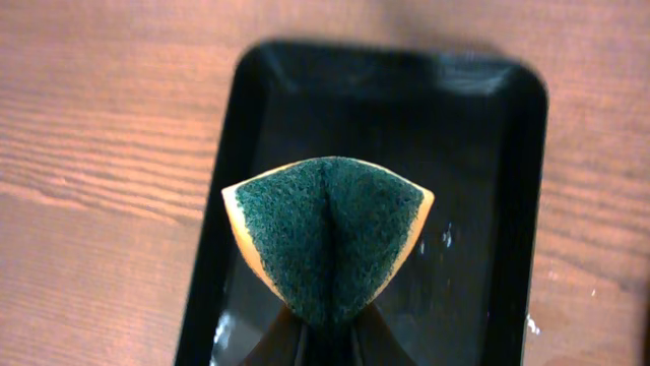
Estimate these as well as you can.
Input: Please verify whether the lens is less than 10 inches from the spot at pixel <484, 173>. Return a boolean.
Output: True
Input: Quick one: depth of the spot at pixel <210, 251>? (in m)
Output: About 0.21 metres.
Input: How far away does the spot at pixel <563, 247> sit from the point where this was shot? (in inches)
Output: About 8 inches.
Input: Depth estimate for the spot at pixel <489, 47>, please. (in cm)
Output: About 23 centimetres.
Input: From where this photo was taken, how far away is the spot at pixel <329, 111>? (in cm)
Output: About 24 centimetres.
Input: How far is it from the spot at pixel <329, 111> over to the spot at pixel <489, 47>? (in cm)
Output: About 12 centimetres.
